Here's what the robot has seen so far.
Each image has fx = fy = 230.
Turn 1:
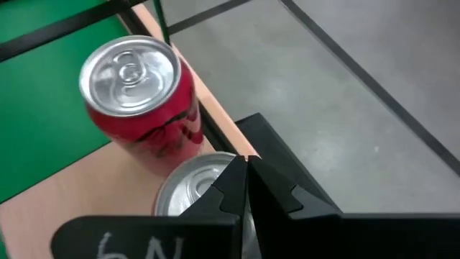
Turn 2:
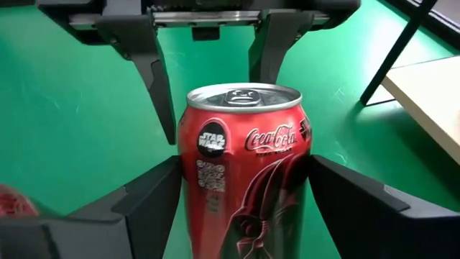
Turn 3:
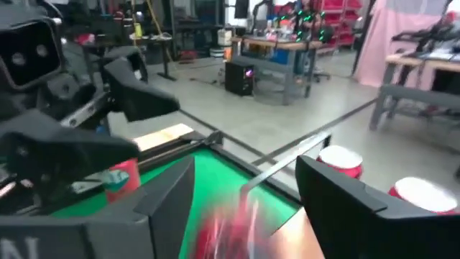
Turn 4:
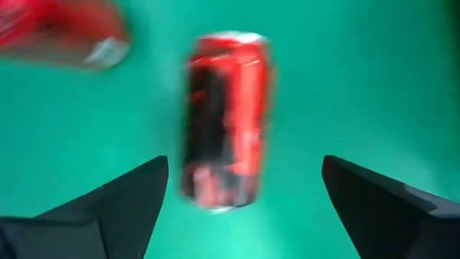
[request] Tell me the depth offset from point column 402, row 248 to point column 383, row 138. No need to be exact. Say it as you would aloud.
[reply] Sixteen centimetres
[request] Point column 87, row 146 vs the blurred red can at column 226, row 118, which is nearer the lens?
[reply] The blurred red can at column 226, row 118
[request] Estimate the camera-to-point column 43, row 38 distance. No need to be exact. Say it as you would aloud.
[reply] Eleven centimetres
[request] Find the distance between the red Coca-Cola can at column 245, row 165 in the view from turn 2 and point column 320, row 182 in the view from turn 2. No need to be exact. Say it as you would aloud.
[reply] Three centimetres
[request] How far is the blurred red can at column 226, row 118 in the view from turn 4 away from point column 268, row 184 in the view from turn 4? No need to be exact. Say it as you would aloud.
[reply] Eleven centimetres
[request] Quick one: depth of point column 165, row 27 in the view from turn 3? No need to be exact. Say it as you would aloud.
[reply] Four hundred fifty-nine centimetres
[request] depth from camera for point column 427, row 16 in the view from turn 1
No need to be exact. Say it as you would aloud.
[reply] One hundred fifty-seven centimetres
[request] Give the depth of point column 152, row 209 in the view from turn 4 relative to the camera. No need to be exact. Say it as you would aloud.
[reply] Nine centimetres
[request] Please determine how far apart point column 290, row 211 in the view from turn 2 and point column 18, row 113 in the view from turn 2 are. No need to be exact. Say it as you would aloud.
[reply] Twenty-seven centimetres
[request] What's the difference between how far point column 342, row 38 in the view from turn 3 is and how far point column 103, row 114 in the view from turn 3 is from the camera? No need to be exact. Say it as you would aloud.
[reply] Five hundred seven centimetres
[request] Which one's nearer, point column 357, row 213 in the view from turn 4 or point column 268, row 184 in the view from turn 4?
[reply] Point column 357, row 213 in the view from turn 4
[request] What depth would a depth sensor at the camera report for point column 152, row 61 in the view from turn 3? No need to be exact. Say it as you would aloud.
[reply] Four hundred seventy-seven centimetres
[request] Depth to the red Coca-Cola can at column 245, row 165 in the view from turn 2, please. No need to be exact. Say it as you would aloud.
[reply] Eight centimetres
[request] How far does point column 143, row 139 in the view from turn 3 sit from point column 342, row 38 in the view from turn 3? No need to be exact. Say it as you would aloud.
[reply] Five hundred seventy-six centimetres
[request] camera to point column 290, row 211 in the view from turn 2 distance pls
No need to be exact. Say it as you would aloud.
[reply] Nine centimetres
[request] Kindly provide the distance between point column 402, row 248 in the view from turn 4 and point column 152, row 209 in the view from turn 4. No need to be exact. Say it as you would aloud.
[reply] Eight centimetres
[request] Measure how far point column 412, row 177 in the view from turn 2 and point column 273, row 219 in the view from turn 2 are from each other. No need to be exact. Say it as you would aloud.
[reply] Eighteen centimetres
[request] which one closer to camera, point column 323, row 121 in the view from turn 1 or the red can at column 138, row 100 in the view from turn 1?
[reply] The red can at column 138, row 100 in the view from turn 1
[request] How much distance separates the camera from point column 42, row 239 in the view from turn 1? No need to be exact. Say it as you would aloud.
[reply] Twenty centimetres
